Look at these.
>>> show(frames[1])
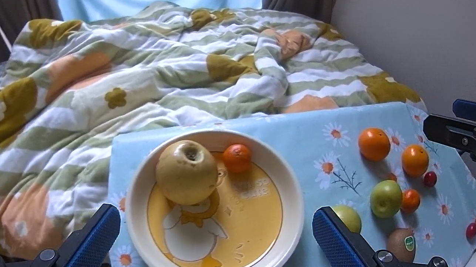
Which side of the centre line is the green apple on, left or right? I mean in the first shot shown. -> right
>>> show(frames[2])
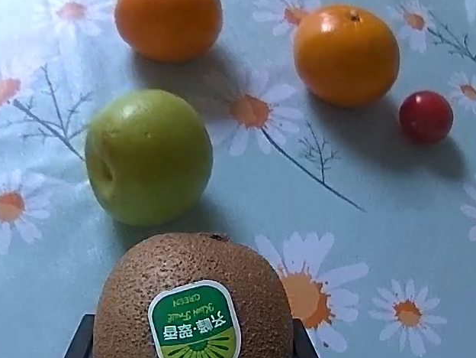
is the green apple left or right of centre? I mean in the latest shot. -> left
